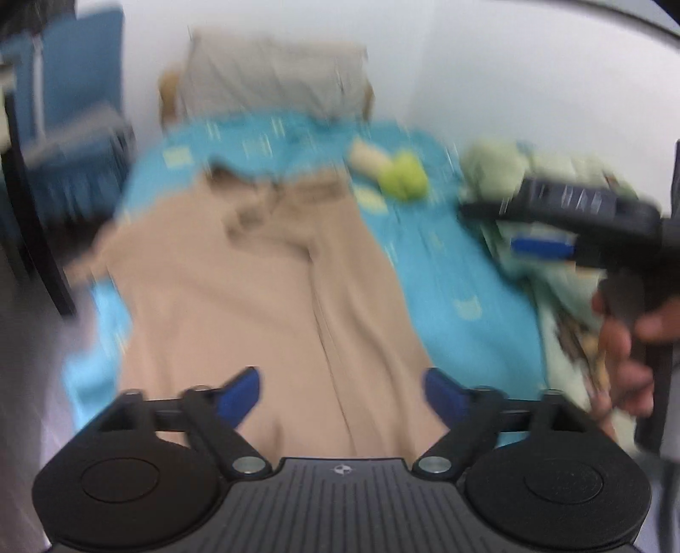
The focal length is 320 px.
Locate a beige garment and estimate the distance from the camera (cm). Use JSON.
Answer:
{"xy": [255, 298], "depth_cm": 33.1}

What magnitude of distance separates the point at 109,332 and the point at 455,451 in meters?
0.360

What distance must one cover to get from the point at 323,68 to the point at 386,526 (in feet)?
4.045

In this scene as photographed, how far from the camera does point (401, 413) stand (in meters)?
0.263

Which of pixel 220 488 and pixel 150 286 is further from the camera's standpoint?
pixel 150 286

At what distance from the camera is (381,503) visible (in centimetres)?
4.9

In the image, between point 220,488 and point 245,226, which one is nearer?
point 220,488

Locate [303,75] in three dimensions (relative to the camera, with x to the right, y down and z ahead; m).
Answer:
(-0.138, -0.766, 0.893)

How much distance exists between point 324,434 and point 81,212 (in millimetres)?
1018

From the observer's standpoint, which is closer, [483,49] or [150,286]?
[150,286]

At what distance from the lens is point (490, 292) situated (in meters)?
0.465

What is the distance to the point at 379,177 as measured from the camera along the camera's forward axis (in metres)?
0.649

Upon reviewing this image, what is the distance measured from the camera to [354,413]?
0.256m

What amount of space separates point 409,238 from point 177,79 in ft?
3.303

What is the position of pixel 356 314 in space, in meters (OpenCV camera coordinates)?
(0.014, 0.019, 0.322)

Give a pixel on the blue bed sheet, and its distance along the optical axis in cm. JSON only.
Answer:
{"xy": [459, 281], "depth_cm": 46.1}

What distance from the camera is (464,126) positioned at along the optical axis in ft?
3.520

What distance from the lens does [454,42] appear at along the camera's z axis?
945mm

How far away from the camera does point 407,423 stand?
255 mm
